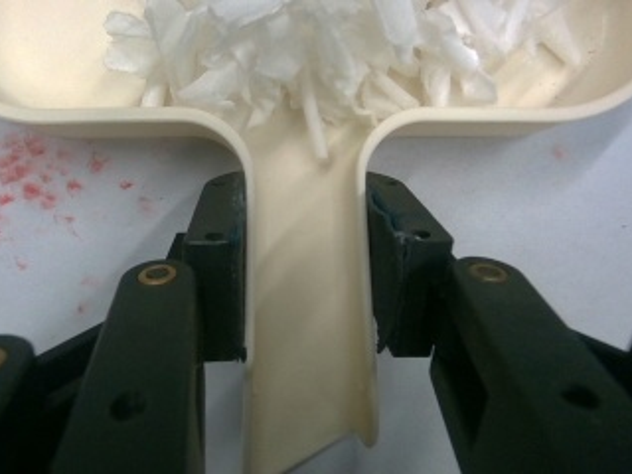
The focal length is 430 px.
> Is the point at <178, 429> nearer the camera than the point at <599, 315>, or is it the reverse?
the point at <178, 429>
> Estimate the distance between the camera and the point at <605, 97>.
~9.6 cm
> Along the viewing direction, how far away is the point at <623, 174>?
~12.2 cm
> Which one is more distant from the lens: the point at <330, 328> or the point at <226, 303>?
the point at <330, 328>
> Checking: how far is the point at <388, 293> from my camera right now?
~8.3 cm
> distance the point at <623, 174> and the point at <178, 429>
~12.9 cm
